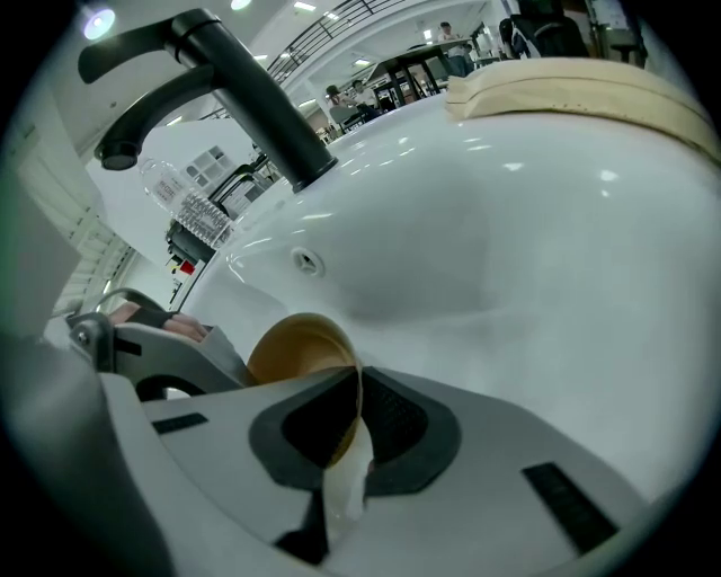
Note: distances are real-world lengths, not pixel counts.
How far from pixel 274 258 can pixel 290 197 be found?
0.181ft

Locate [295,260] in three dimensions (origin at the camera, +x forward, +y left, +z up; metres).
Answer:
(0.130, 0.052, 0.018)

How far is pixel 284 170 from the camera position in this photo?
0.110m

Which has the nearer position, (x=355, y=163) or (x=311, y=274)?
(x=355, y=163)

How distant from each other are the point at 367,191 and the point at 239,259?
177 mm

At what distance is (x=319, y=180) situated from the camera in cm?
11.1

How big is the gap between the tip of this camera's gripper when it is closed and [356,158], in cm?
13.7

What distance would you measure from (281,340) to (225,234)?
0.847 feet

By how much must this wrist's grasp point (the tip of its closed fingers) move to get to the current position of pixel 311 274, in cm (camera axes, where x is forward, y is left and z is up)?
(2.7, 3.3, 6.0)

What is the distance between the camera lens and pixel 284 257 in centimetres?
13.5

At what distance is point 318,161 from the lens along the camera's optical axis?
0.109 meters

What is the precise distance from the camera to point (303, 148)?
10.1 centimetres

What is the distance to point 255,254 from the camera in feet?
0.510

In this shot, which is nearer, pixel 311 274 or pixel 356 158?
pixel 356 158

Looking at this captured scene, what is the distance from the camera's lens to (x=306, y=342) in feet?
0.472

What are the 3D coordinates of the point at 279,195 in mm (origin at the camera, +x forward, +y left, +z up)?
(156, 85, 92)

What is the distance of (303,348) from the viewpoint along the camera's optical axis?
14.5cm

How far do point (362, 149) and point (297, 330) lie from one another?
0.152 meters

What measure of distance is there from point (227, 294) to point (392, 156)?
258 millimetres

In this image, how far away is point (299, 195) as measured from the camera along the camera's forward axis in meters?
0.119

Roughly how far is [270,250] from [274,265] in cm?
1.5

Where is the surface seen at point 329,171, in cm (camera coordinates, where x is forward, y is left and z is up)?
(11.1, 2.3, 8.2)
